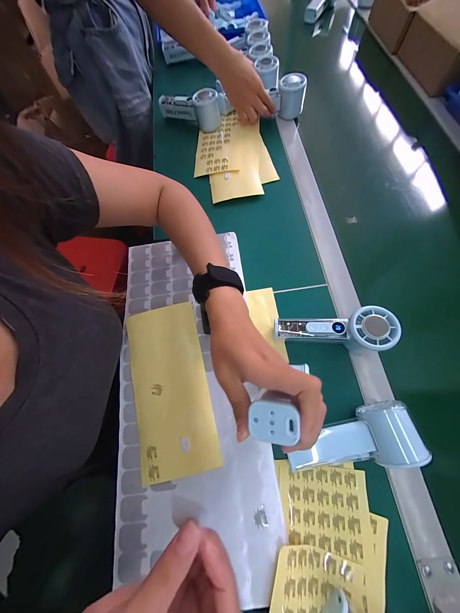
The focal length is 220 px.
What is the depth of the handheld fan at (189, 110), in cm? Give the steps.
Endpoints: (160, 110), (219, 110)
Physical span ≈ 13.8 cm
Apparent span = 219 - 160 = 59 px
Distance from the camera = focal length * physical span / apparent span = 220 * 13.8 / 59 = 51.5 cm
